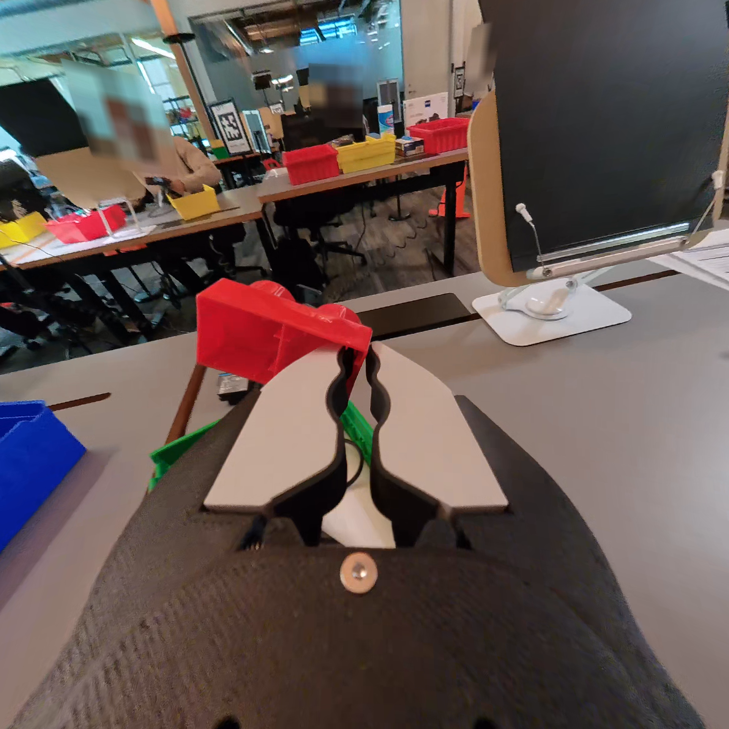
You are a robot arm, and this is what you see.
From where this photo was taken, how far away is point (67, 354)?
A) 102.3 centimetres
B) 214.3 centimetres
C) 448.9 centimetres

B

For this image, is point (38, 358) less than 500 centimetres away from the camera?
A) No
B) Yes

B

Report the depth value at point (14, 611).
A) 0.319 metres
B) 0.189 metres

A

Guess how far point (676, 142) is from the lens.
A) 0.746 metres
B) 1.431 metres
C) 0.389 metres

C

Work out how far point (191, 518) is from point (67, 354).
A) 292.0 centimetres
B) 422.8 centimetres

A

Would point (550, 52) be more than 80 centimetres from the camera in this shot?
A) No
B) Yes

A

